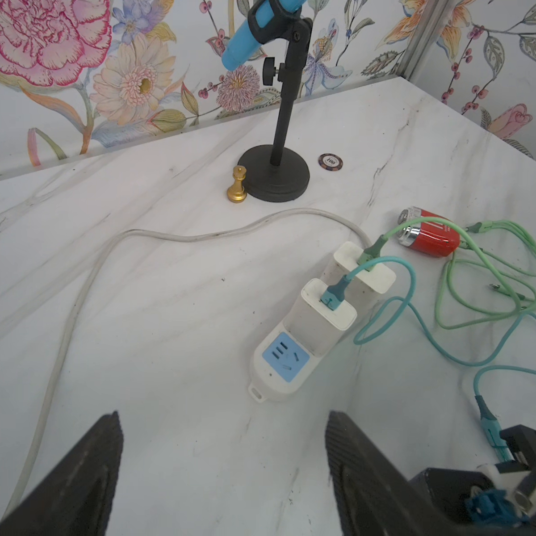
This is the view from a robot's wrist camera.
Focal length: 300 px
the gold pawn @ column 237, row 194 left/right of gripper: Right.
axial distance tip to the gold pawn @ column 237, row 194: 0.355 m.
